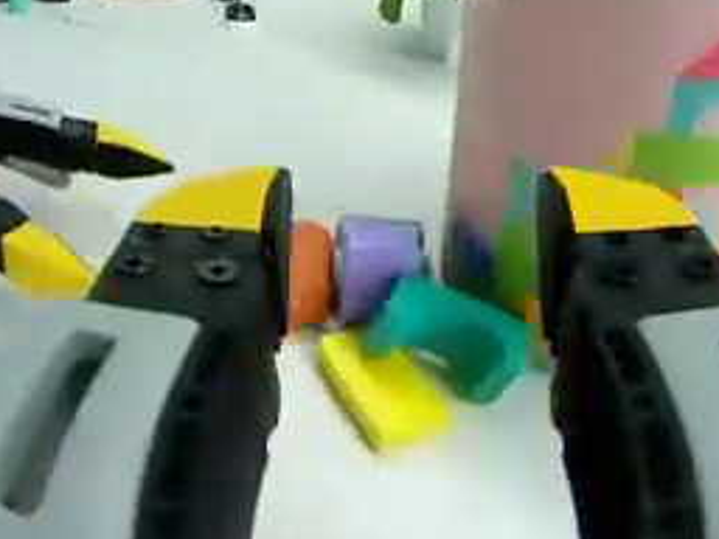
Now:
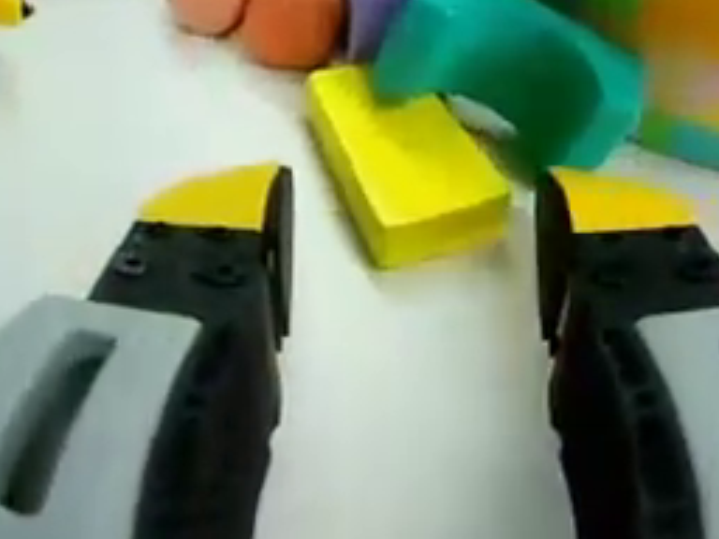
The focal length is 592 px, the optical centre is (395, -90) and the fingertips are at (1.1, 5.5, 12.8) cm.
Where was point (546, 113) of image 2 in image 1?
[472, 363]
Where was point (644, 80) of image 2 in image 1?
[536, 341]
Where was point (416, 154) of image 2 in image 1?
[392, 389]
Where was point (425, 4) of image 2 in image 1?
[394, 307]
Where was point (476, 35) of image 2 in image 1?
[426, 325]
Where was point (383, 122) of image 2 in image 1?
[371, 368]
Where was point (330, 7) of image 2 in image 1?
[323, 289]
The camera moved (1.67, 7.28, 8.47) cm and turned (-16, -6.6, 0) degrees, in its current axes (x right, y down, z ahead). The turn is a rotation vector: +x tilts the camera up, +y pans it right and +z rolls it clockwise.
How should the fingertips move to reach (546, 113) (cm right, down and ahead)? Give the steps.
In image 1: (472, 363)
Lens distortion: too large to triangulate
Estimated depth ≈ 13.4 cm
Right of the camera ≈ 3.6 cm
Down from the camera ≈ 4.9 cm
From the fingertips = (right, down, depth) - fingertips = (3.6, 4.9, 13.4) - (1.1, 5.5, 12.8) = (2.5, -0.6, 0.6) cm
Is that point where the fingertips would close? maybe
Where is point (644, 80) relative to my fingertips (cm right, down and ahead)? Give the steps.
In image 1: (536, 341)
Lens distortion: too large to triangulate
Estimated depth ≈ 14.3 cm
Right of the camera ≈ 6.6 cm
Down from the camera ≈ 4.5 cm
From the fingertips = (right, down, depth) - fingertips = (6.6, 4.5, 14.3) - (1.1, 5.5, 12.8) = (5.5, -1.0, 1.5) cm
Is that point where the fingertips would close? no
